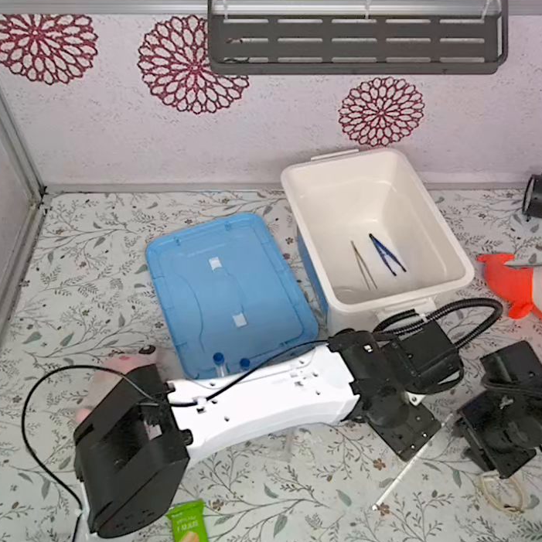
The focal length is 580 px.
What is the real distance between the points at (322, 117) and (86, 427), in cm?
81.2
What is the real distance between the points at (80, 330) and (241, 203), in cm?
41.2
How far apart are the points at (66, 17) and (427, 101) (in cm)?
67.9
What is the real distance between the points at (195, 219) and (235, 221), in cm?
8.3
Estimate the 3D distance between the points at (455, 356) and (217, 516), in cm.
43.4
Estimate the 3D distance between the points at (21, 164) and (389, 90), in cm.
76.7
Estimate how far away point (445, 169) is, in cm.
126.4
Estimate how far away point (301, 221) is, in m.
0.954
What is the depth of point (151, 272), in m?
1.087
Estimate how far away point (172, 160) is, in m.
1.229
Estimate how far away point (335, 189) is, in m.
1.087
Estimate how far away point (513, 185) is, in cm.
124.9
